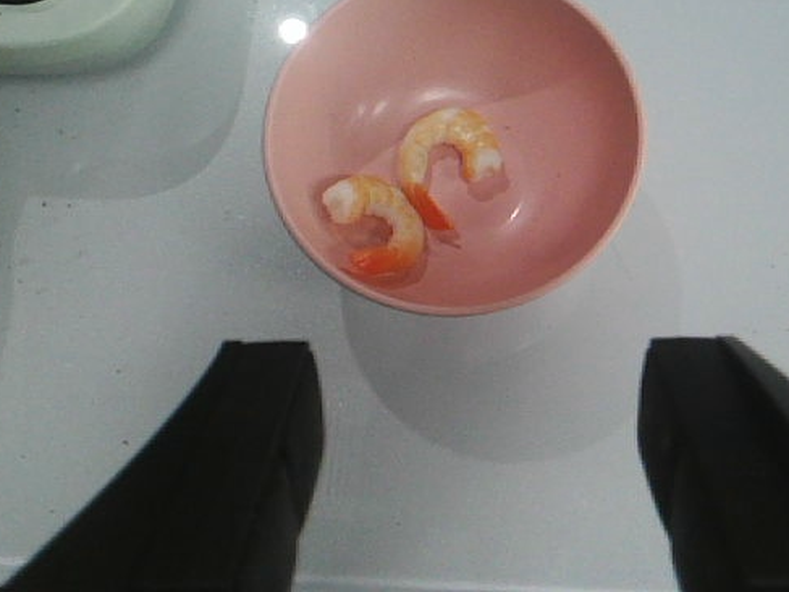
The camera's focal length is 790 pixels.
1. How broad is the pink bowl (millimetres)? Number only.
135
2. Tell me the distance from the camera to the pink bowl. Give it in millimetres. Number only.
325
